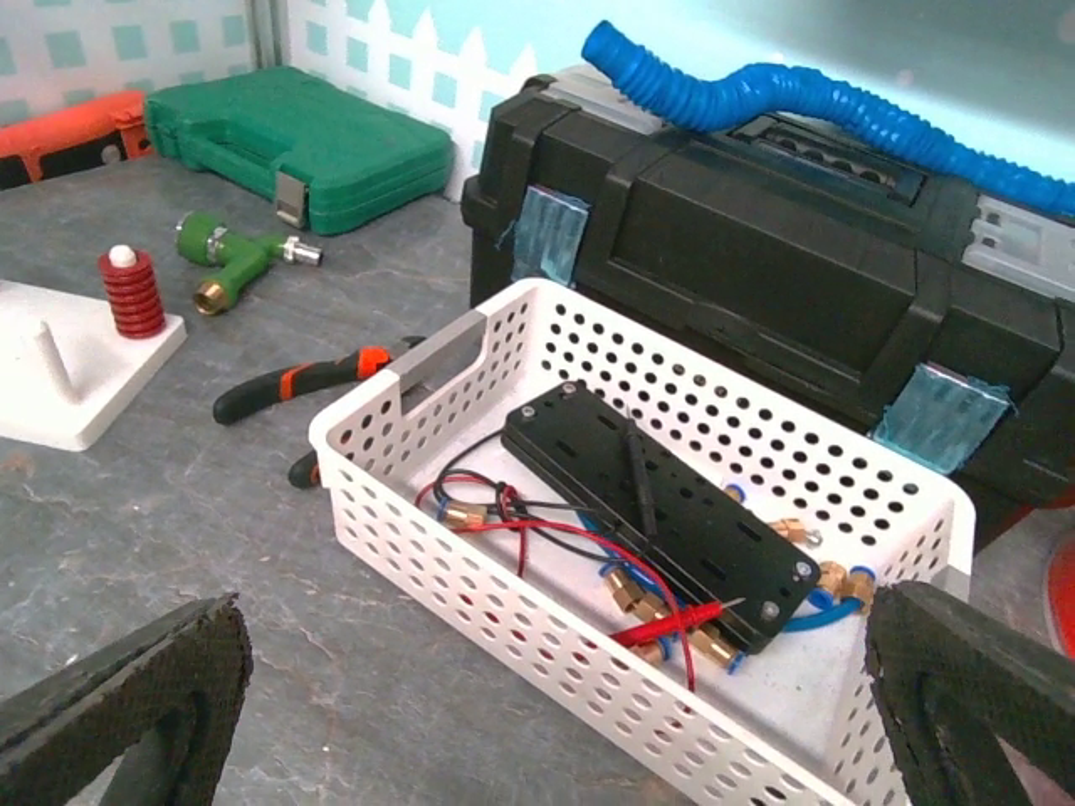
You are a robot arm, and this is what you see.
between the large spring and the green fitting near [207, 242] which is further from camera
The green fitting lies farther out.
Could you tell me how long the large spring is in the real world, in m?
About 0.061 meters.
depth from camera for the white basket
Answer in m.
Maybe 0.318 meters.
